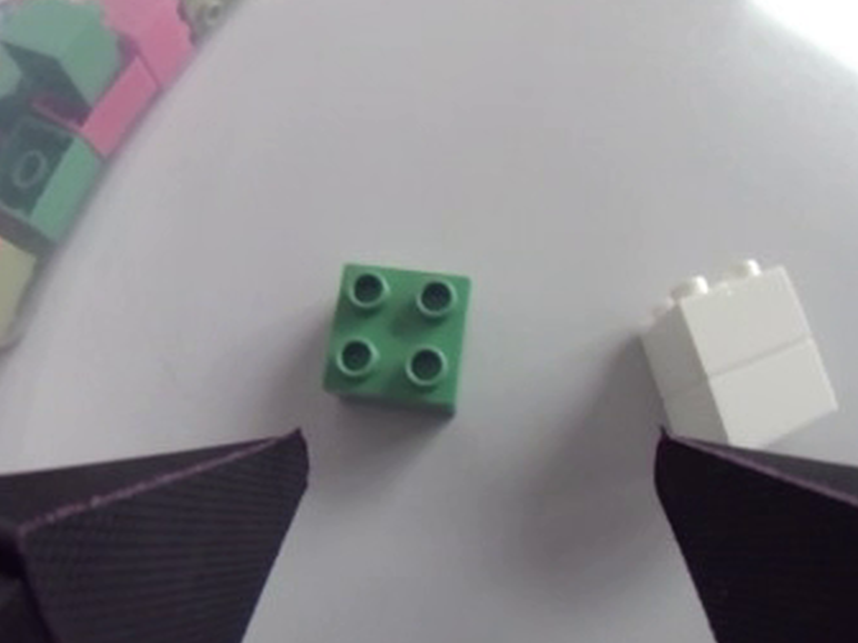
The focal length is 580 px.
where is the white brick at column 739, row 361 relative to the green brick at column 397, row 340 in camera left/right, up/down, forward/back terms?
Right by 7.7 centimetres, down by 0.4 centimetres and back by 1.1 centimetres.
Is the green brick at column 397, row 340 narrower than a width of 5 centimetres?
Yep.
